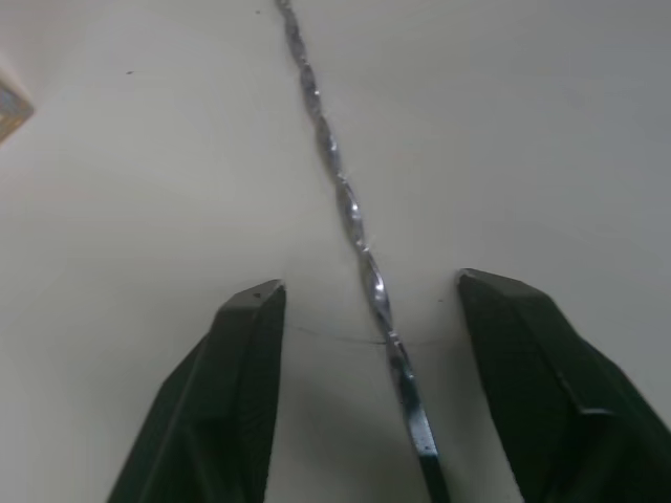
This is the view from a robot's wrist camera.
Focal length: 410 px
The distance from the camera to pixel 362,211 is 11.1 centimeters.
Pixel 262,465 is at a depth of 7.1 centimeters.
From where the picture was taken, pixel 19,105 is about 13.7 centimeters away.
